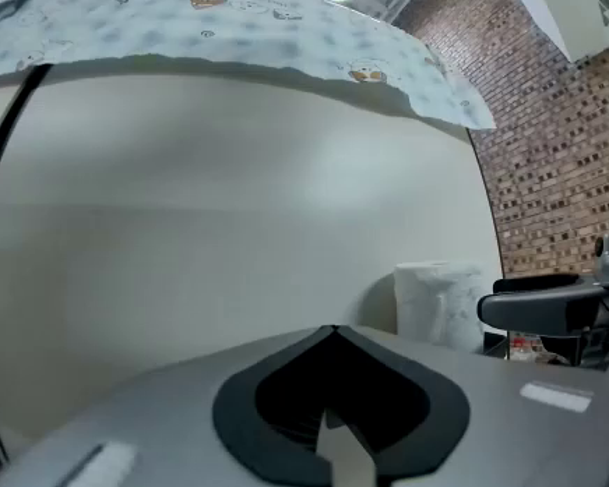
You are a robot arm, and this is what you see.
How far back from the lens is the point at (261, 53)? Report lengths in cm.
21.7 cm
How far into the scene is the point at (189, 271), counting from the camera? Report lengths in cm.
18.5 cm
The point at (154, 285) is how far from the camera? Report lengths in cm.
17.4 cm
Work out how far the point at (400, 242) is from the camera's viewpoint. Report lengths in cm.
25.2 cm
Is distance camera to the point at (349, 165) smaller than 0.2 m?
No
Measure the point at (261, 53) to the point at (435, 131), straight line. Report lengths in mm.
324 mm
